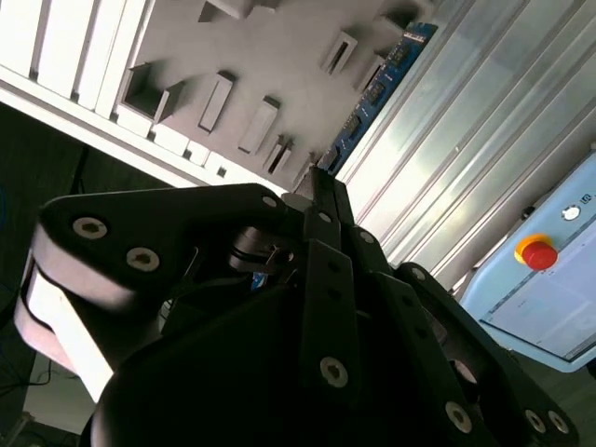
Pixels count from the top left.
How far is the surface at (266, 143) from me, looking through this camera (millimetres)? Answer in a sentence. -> Looking through the camera, the surface at (266, 143) is about 368 millimeters away.
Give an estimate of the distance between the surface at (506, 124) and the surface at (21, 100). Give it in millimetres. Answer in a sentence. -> The estimated distance from the surface at (21, 100) to the surface at (506, 124) is 478 millimeters.
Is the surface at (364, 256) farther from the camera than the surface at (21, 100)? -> Nope.
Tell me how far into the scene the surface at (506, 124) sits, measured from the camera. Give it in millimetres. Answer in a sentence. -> The distance between the lens and the surface at (506, 124) is 358 millimeters.
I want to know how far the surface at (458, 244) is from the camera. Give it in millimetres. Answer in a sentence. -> From the viewpoint of this photo, the surface at (458, 244) is 427 millimeters away.
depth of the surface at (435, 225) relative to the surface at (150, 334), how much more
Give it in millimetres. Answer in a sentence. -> Behind the surface at (150, 334), at a greater camera distance, sits the surface at (435, 225), by 344 millimeters.
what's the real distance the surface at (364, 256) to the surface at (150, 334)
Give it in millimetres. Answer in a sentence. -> The 3D distance between the surface at (364, 256) and the surface at (150, 334) comes to 69 millimeters.
